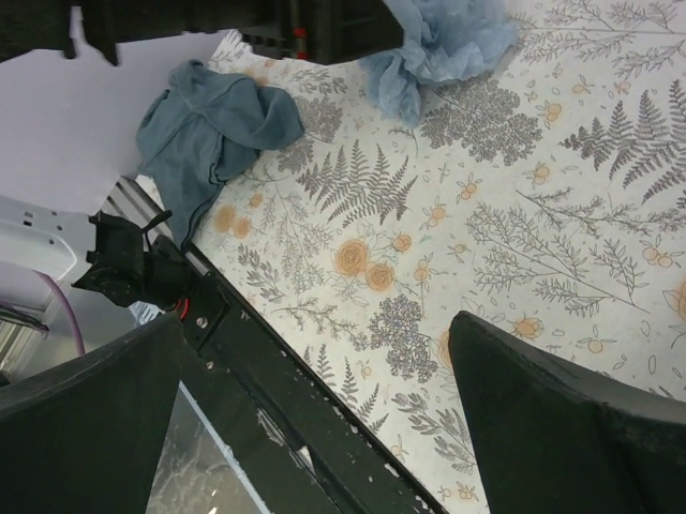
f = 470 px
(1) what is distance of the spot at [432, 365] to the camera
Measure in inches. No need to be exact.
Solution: Approximately 16in.
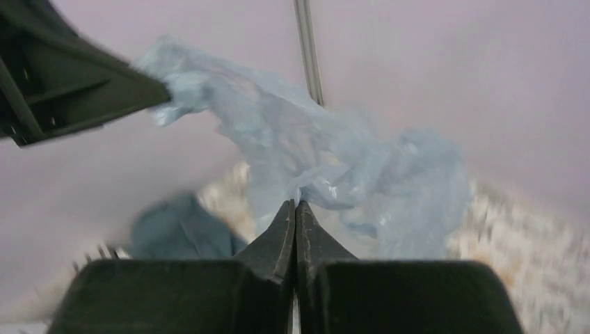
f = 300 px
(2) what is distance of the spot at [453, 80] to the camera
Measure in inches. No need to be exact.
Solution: Approximately 24in.
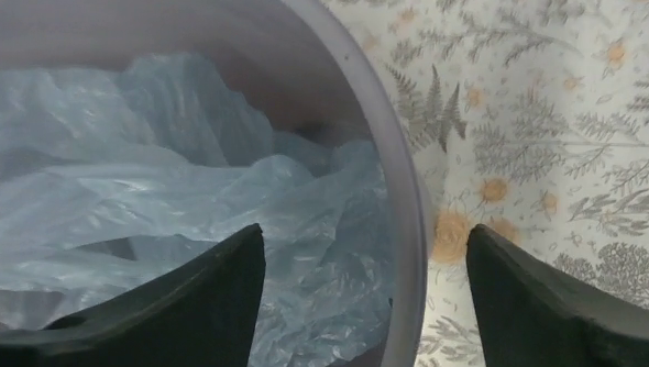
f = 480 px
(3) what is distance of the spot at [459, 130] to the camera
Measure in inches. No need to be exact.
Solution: Approximately 16in.
